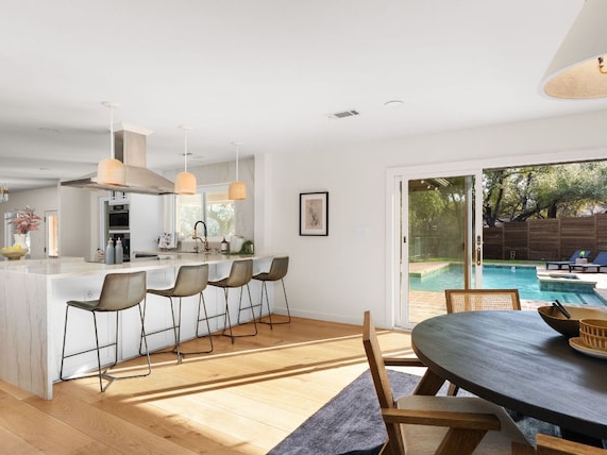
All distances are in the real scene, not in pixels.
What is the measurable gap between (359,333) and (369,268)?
0.82 metres

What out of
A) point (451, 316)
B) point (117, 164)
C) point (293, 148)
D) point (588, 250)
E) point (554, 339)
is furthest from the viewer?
point (588, 250)

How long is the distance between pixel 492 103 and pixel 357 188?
195 centimetres

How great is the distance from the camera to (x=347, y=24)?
2.17 metres

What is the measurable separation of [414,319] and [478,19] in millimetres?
3509

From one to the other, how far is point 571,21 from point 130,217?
638 cm

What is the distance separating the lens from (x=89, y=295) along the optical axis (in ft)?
11.4

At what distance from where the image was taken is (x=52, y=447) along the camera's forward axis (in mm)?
2226

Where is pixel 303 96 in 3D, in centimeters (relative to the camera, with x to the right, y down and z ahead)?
(0, -113, 332)

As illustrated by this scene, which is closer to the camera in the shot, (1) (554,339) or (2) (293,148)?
(1) (554,339)

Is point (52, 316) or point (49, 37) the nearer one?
point (49, 37)

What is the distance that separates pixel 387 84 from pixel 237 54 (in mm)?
1208

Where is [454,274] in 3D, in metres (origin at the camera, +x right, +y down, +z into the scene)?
(1.80, 0.56, 4.56)

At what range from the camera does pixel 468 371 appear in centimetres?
125

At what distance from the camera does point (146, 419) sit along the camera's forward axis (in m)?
2.55

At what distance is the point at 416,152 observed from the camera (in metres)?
4.63

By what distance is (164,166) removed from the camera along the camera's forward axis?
6792mm

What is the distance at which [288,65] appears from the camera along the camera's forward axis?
2.70 meters

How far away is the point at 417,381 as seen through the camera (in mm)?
3095

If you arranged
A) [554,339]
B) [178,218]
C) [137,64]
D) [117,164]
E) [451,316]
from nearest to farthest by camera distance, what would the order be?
[554,339]
[451,316]
[137,64]
[117,164]
[178,218]

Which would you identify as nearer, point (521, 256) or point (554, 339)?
point (554, 339)

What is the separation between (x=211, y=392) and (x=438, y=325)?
1.94m

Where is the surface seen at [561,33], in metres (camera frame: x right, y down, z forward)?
(1.52, -1.14, 2.24)
